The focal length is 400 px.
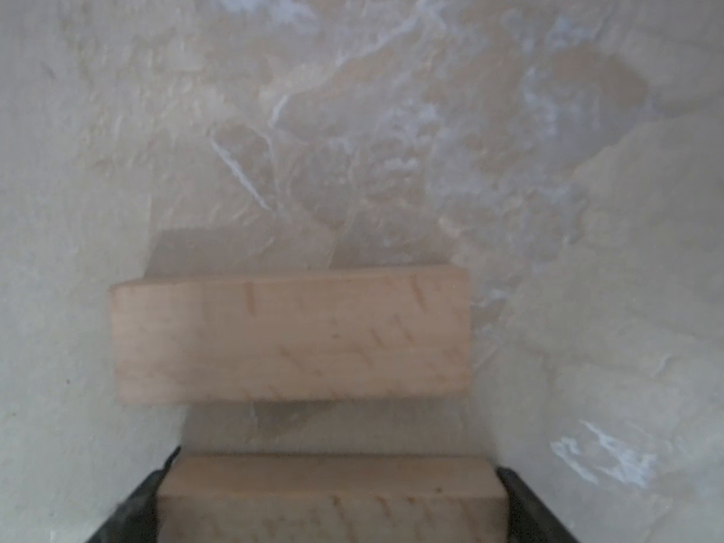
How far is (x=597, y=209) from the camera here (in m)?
0.096

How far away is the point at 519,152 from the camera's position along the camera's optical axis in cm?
9.5

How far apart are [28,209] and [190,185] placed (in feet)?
0.135

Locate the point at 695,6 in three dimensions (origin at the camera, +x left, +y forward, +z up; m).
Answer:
(-0.072, 0.093, 0.054)

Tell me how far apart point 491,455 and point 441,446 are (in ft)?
0.041

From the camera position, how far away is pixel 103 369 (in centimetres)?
9.5

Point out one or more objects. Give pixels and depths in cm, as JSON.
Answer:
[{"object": "flat tan wooden plank", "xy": [331, 530], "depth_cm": 8.5}]

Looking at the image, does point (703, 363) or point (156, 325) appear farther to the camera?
point (703, 363)

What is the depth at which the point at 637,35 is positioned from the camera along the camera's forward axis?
0.093 metres

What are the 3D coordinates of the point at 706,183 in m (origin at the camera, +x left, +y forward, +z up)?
(-0.077, 0.097, 0.019)

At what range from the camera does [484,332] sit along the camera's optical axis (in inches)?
3.85

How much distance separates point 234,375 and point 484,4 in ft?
0.307

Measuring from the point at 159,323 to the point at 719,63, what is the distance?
13.2cm

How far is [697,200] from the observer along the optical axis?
9.7cm

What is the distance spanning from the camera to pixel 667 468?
0.103 meters

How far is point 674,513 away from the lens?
10.4 centimetres
